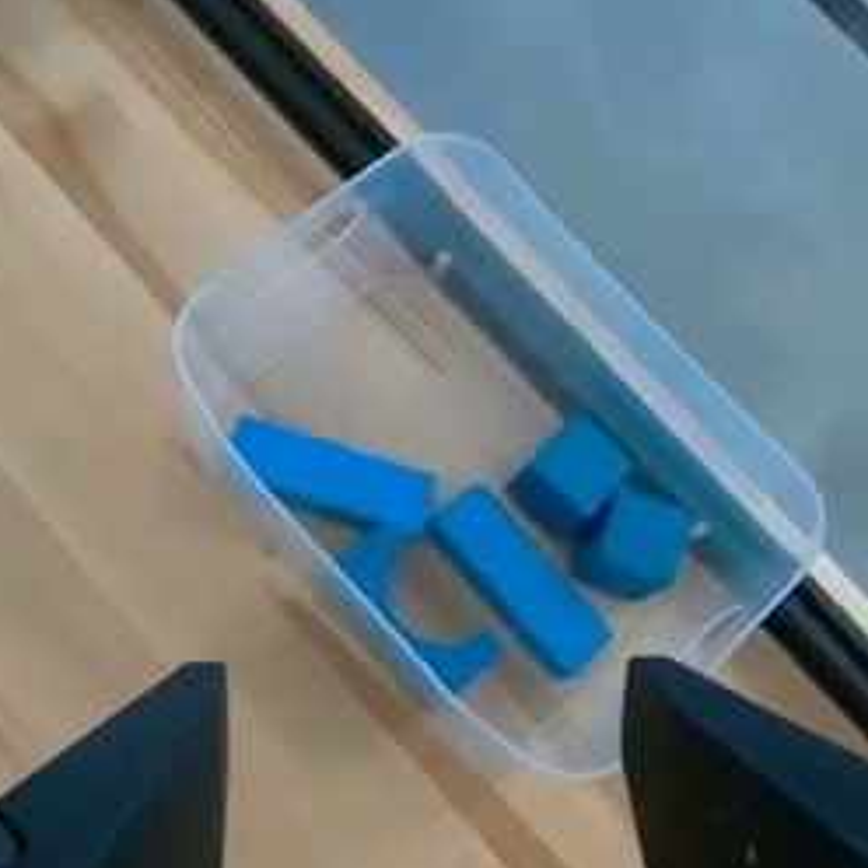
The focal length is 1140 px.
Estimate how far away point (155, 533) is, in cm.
41.9
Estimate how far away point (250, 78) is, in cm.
48.7
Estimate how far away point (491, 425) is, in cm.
45.5
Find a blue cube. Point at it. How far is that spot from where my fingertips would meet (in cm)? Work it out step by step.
Where the fingertips would meet: at (443, 704), depth ≈ 10.9 cm
Blue cube: at (572, 474), depth ≈ 42.2 cm
Ahead = object depth − fingertip depth = 42.2 − 10.9 = 31.3 cm
Right of the fingertips ≈ 7.8 cm
Down from the fingertips ≈ -3.2 cm
Straight-line distance = √(ahead² + right² + down²) = √(31.3² + 7.8² + (-3.2)²) = 32.4 cm
